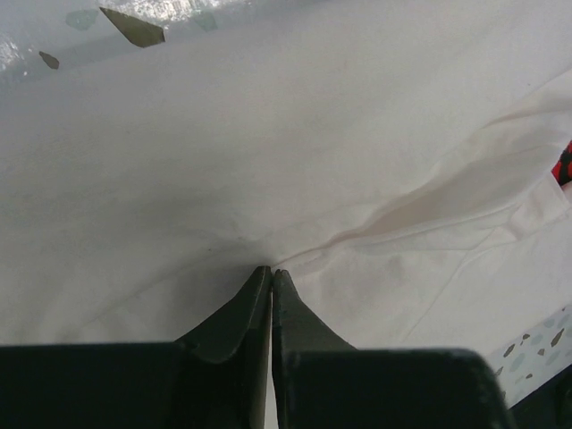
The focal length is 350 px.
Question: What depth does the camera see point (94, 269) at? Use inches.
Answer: 5.0

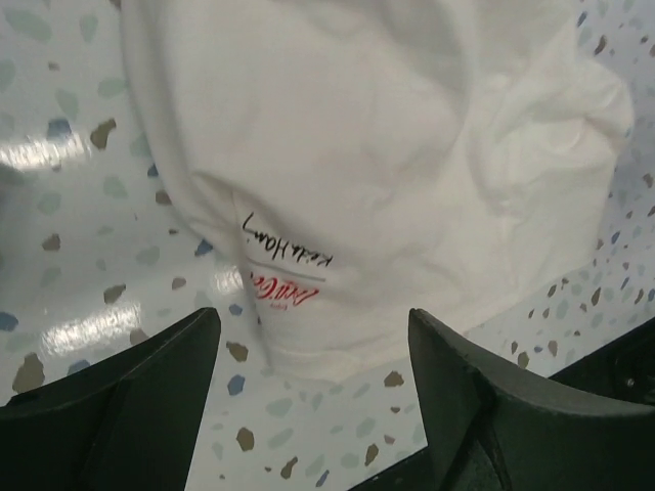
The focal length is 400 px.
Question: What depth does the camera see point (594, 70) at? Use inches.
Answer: 11.7

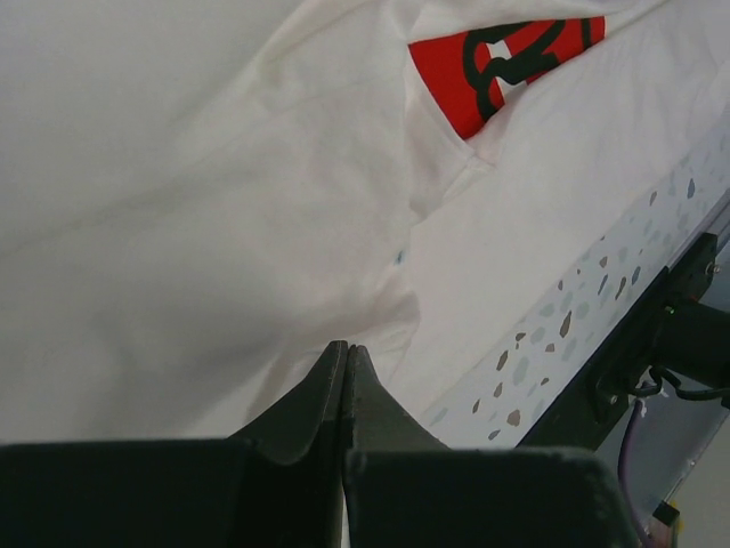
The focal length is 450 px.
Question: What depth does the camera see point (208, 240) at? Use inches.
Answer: 5.1

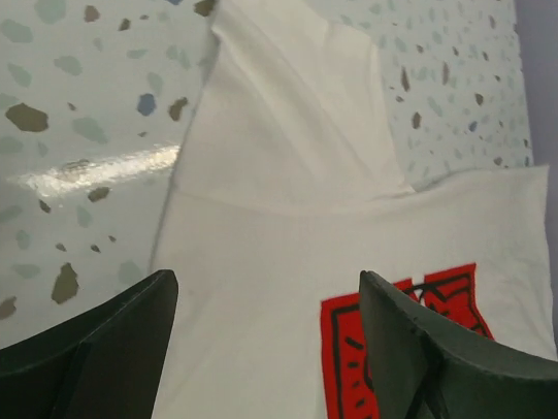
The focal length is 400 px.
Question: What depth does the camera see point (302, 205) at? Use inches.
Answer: 13.8

